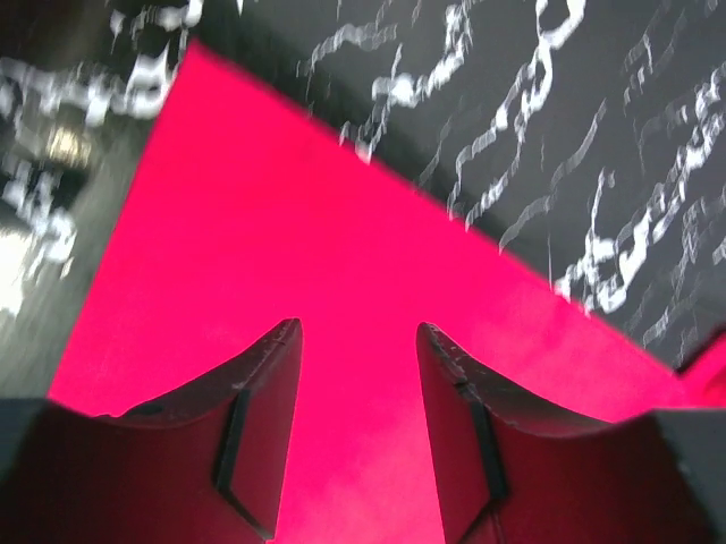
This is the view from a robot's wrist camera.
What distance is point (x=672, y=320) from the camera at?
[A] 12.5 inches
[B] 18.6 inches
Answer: A
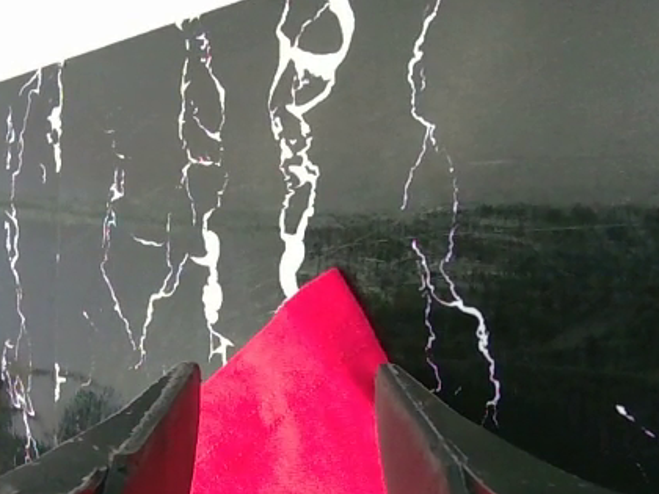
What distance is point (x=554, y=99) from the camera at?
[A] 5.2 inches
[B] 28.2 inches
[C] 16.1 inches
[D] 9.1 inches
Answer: A
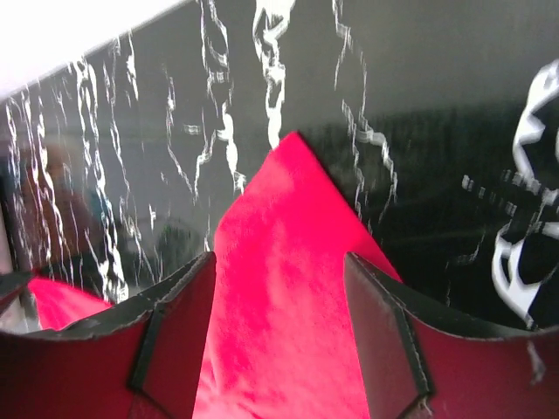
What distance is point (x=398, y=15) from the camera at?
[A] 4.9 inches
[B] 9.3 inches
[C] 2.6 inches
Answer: A
